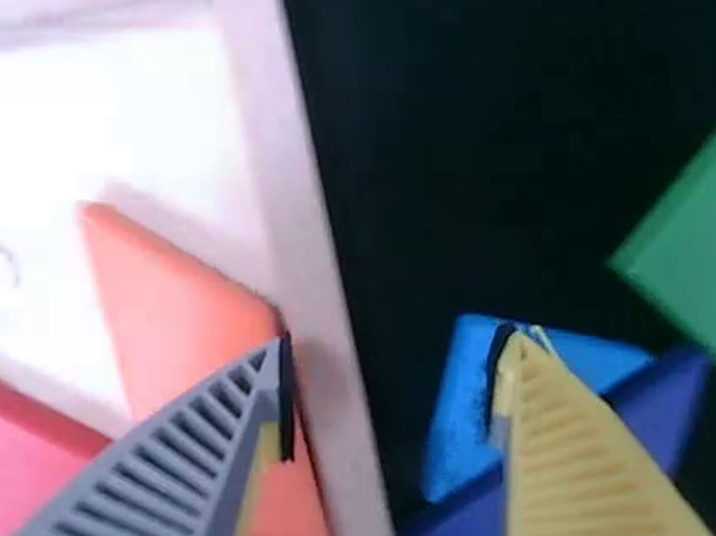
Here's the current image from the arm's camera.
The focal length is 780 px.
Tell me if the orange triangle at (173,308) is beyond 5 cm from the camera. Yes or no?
yes
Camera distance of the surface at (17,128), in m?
0.121 m
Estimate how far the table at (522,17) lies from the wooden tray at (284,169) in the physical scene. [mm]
49 mm
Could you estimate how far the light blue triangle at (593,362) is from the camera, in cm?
13.9 cm
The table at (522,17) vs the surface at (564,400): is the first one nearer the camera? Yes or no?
no
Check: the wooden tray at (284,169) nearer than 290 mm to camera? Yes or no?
yes
